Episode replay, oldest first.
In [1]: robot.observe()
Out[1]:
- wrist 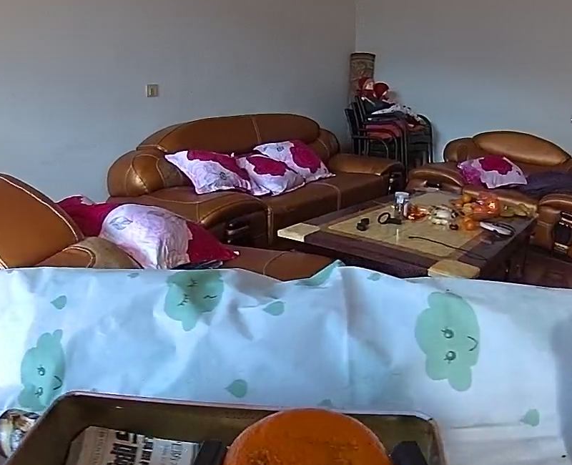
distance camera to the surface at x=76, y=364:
28 cm
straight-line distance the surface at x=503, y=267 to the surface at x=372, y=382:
167 cm
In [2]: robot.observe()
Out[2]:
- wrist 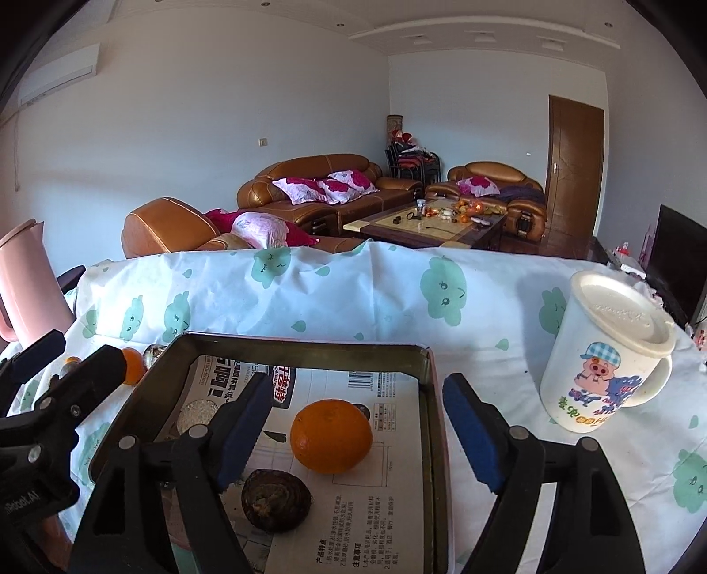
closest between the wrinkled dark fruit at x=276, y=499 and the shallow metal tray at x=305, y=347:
The wrinkled dark fruit
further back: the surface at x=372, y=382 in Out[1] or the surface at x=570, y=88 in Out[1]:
The surface at x=570, y=88 in Out[1]
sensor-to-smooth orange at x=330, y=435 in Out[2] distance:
13 cm
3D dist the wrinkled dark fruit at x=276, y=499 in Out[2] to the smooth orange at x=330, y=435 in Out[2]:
5 cm
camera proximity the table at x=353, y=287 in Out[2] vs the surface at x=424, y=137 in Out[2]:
The table at x=353, y=287 in Out[2]
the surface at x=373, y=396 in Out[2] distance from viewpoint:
19 cm
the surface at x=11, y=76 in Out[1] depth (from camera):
202 cm
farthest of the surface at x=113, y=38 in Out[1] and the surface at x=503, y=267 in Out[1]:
The surface at x=113, y=38 in Out[1]
